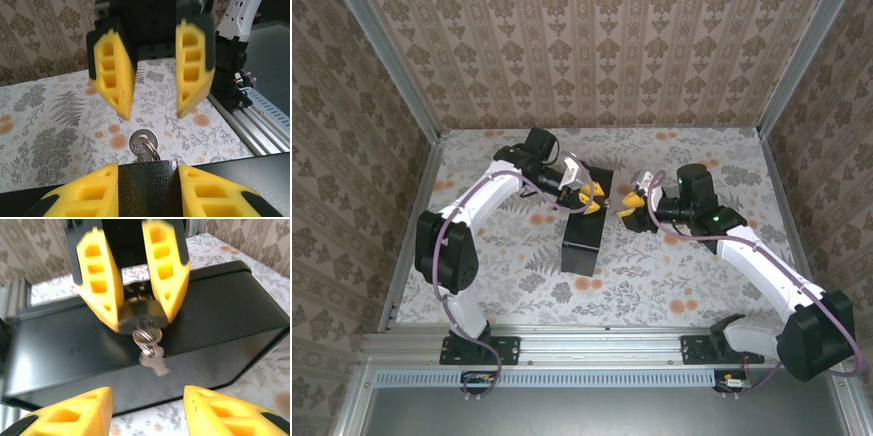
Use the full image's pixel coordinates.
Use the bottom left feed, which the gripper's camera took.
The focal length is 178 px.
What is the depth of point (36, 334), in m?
0.160
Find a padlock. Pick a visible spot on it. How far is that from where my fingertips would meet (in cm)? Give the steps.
Where the fingertips would meet: pixel (148, 394), depth ≈ 9.3 cm
Padlock: pixel (138, 313), depth ≈ 11.0 cm
Ahead = object depth - fingertip depth = 11.0 - 9.3 = 1.7 cm
Right of the fingertips ≈ -0.6 cm
Down from the fingertips ≈ -4.4 cm
Total distance = sqrt(ahead^2 + right^2 + down^2) = sqrt(1.7^2 + (-0.6)^2 + (-4.4)^2) = 4.8 cm
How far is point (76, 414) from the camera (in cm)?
7.2
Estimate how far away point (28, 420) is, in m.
0.062
